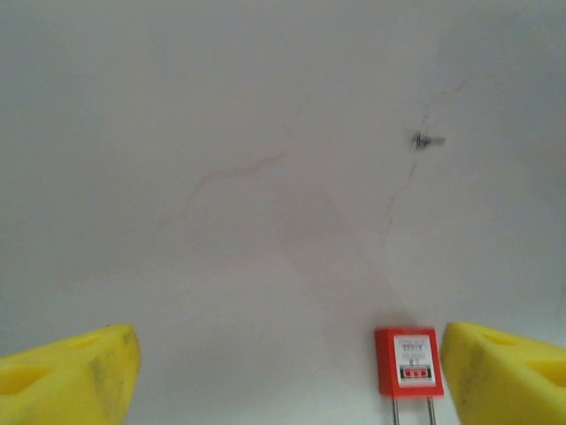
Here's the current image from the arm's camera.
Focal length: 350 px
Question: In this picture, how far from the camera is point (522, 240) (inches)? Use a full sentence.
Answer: The estimated depth of point (522, 240) from the camera is 12.2 inches.

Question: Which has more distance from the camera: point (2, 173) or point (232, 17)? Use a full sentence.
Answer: Comparing point (2, 173) and point (232, 17), the more distant object is point (232, 17).

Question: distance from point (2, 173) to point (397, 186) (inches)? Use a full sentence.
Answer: The real-world distance between point (2, 173) and point (397, 186) is approximately 12.2 inches.

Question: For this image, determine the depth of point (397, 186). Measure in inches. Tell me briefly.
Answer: From the lens, point (397, 186) is about 12.1 inches away.

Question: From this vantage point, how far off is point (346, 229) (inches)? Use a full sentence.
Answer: Seen from the camera, point (346, 229) lies at a depth of 11.1 inches.

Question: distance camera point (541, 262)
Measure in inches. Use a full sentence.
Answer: From the look of it, point (541, 262) is 12.0 inches from the camera.

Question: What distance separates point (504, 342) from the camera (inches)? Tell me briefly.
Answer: The distance between the lens and point (504, 342) is 3.0 inches.

